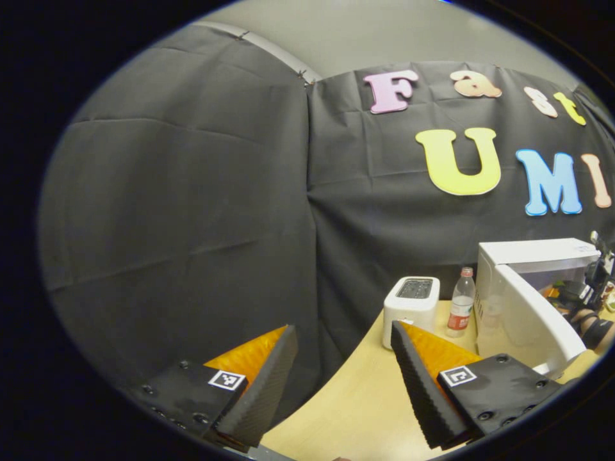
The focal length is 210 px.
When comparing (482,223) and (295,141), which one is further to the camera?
(295,141)

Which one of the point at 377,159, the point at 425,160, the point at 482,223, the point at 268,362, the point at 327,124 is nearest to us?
the point at 268,362

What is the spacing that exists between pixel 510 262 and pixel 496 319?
0.158m

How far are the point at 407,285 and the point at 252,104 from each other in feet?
3.067

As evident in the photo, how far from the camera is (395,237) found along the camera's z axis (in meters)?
0.731

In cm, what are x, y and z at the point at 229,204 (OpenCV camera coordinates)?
(-24.3, -9.0, 59.9)

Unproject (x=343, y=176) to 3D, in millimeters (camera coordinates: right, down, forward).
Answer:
(147, -265, 843)

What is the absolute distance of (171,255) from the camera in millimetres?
444

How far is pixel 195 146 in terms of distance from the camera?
50.6cm

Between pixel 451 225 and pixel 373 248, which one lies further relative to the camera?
pixel 373 248

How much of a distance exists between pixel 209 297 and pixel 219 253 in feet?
0.482

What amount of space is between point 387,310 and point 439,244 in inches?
16.16

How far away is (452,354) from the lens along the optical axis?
0.071 metres

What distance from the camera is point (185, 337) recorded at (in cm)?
41.8

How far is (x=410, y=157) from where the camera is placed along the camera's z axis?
701mm

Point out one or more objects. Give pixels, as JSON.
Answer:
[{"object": "worktop", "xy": [348, 410]}]

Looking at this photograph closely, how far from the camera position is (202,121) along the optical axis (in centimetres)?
51.3

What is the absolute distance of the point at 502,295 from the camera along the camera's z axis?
0.251 m
